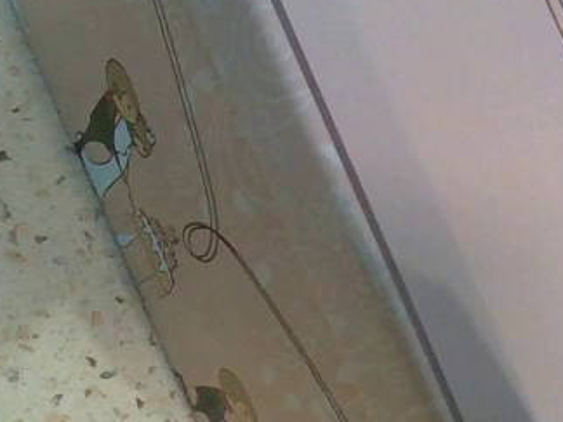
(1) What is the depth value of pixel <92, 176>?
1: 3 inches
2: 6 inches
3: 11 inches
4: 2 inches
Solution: 2: 6 inches
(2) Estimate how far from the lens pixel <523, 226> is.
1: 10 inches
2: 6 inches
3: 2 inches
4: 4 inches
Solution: 4: 4 inches
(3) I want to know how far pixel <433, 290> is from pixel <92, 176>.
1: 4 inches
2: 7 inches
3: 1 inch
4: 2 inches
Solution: 1: 4 inches
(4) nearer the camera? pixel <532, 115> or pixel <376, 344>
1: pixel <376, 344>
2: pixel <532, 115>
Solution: 1: pixel <376, 344>
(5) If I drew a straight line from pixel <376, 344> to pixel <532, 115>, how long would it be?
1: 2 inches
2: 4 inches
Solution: 1: 2 inches
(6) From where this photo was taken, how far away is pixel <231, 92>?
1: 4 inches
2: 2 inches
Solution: 1: 4 inches
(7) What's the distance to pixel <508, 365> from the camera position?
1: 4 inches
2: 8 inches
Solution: 1: 4 inches
